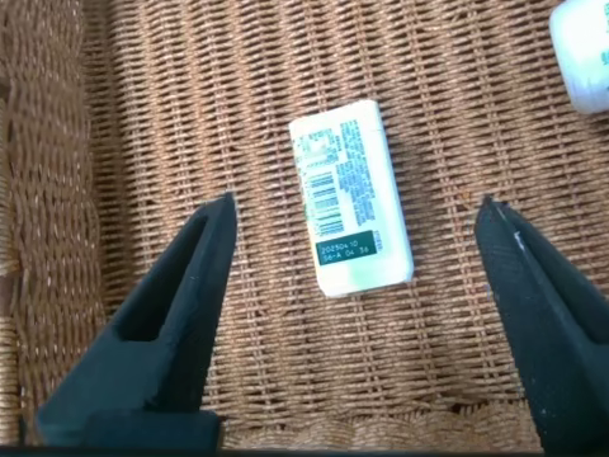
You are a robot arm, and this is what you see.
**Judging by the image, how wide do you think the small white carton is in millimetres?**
About 41 mm

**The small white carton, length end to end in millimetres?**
About 79 mm

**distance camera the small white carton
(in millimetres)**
About 177 mm

